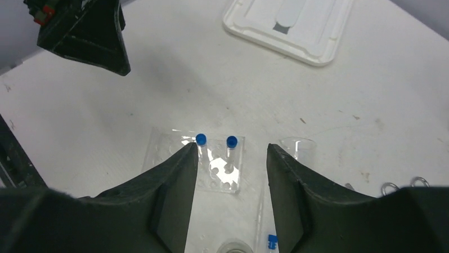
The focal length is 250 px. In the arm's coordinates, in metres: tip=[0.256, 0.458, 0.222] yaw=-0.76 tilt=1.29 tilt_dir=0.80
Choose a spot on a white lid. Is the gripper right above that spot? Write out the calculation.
White lid: pixel (288, 16)
Going straight down, the gripper lands at: (226, 191)
Offset right in the picture ~ 0.117 m
Offset up in the picture ~ 0.332 m
Picture right, in the arm's axes = (cos(yaw), sin(yaw)) = (cos(-0.76), sin(-0.76)) = (0.725, -0.689)
Picture up, in the arm's axes = (-sin(yaw), cos(yaw)) = (0.689, 0.725)
Move = offset right * picture right + offset up * picture up = 0.117 * (0.725, -0.689) + 0.332 * (0.689, 0.725) = (0.314, 0.160) m
Target = tip + move = (0.256, 0.458) + (0.314, 0.160) = (0.570, 0.618) m
Length of the move = sqrt(0.314**2 + 0.160**2) = 0.352 m
Lined up (within 0.02 m)? 0.352 >= 0.02, so no
